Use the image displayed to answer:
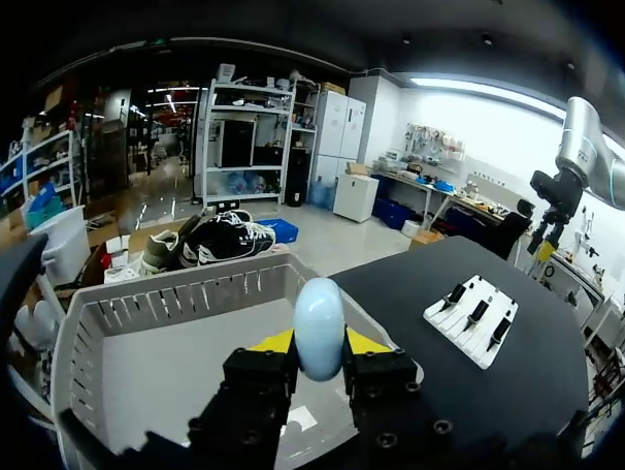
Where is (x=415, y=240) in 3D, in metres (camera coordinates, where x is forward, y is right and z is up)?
(2.250, 1.146, -0.047)

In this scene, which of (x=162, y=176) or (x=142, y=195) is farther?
(x=162, y=176)

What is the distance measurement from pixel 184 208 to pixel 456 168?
4.046 metres

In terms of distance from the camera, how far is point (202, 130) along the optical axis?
2.700 meters

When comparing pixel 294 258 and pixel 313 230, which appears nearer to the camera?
pixel 294 258

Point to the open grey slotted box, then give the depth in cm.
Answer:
(174, 298), 23.4 cm

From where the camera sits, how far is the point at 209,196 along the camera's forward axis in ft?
9.126

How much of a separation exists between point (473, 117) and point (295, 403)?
12.625ft

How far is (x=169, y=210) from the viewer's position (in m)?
2.478

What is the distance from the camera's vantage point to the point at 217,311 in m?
0.277

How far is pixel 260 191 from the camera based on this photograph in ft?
10.391

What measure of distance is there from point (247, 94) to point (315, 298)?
128.90 inches

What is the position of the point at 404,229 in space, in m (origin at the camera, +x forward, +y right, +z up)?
(2.814, 1.267, 0.083)

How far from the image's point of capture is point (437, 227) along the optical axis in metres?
2.619

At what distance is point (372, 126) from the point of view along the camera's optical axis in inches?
133.29

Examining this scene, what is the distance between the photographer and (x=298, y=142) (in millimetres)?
3244

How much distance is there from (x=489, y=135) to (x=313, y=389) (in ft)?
11.985

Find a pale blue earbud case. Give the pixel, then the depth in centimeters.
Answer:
(318, 326), 8.8 centimeters

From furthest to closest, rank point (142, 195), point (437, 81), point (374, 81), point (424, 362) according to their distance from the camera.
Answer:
1. point (374, 81)
2. point (142, 195)
3. point (437, 81)
4. point (424, 362)
